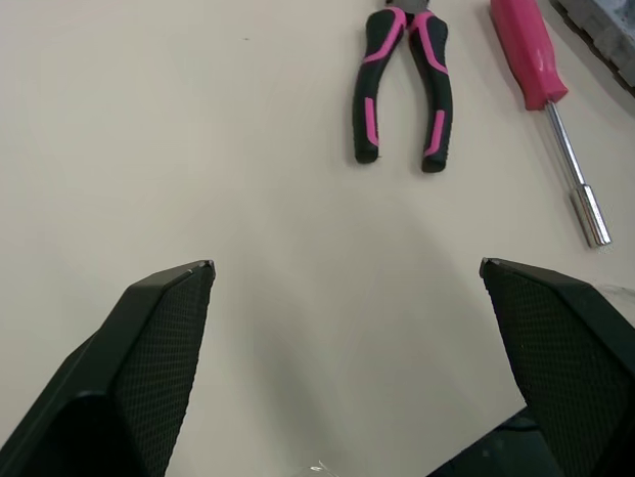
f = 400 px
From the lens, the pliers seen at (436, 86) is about 0.212 m away.
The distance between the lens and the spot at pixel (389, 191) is 0.202 m.
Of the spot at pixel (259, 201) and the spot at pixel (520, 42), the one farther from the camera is the spot at pixel (520, 42).
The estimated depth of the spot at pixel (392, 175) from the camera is 0.204 m.
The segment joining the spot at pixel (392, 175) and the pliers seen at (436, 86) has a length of 0.055 m.
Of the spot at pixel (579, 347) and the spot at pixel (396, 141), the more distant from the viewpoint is the spot at pixel (396, 141).
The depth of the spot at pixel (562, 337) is 0.069 m.
